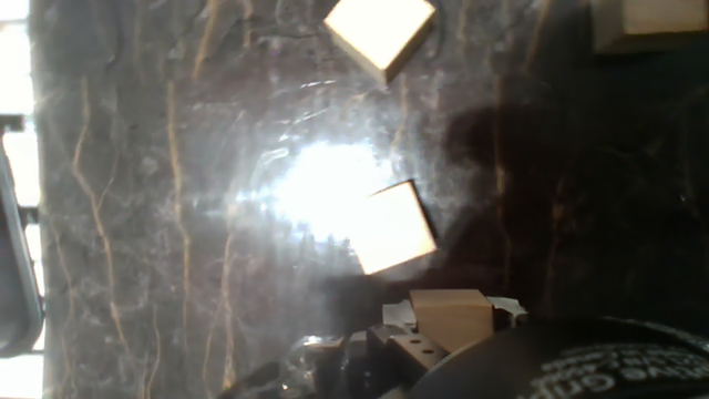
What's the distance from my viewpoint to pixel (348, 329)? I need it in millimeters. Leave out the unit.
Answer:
232
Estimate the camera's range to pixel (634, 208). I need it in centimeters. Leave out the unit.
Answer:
22.1
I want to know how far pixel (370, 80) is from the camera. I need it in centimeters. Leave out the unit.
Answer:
22.5
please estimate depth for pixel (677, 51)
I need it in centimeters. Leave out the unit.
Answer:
21.6
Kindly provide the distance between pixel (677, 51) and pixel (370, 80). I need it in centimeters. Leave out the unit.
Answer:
13.3
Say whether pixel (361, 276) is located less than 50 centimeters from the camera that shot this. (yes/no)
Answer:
yes
